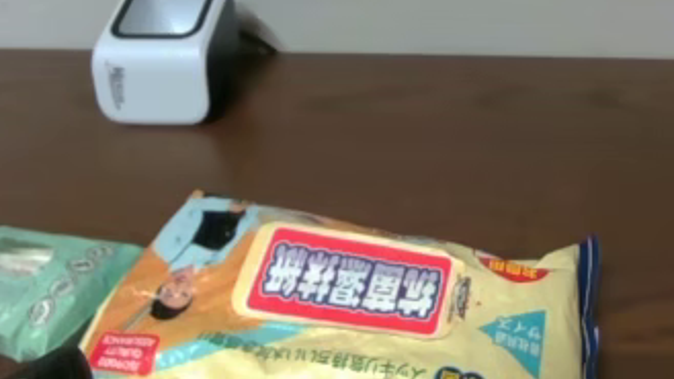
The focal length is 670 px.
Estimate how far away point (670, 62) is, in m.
0.575
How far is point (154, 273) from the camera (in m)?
0.290
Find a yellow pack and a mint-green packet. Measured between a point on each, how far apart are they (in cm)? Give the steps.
Yellow pack: at (287, 314), depth ≈ 27.1 cm
Mint-green packet: at (5, 291), depth ≈ 30.5 cm
Offset in the image plane ≈ 13.7 cm
Depth offset = 30.5 − 27.1 = 3.4 cm
Straight-line distance = √(offset in the image plane² + depth offset²) = √(13.7² + 3.4²) = 14.1 cm
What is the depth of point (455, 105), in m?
0.515
